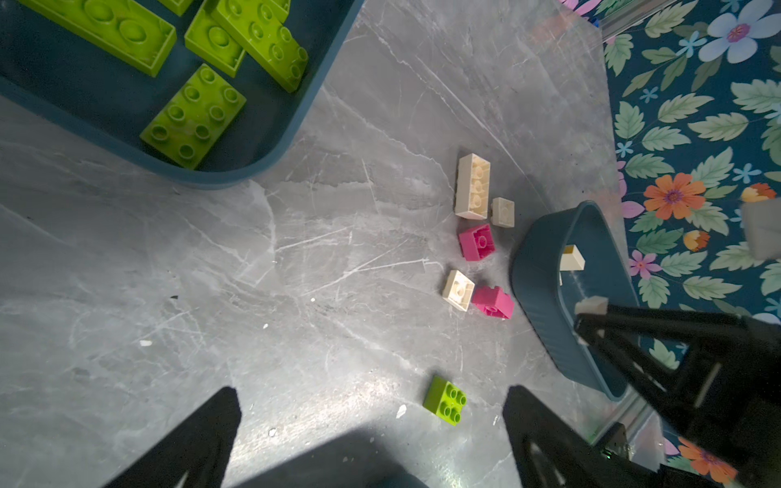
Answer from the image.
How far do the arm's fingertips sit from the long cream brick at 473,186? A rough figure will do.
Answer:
approx. 26 centimeters
